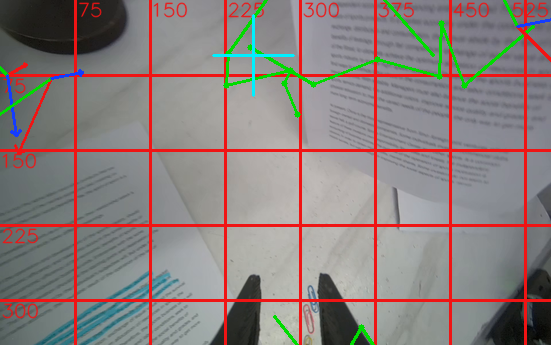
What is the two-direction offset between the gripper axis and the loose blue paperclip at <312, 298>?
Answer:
3.2 cm right, 14.1 cm down
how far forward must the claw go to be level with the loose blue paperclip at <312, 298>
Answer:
approx. 8.1 cm
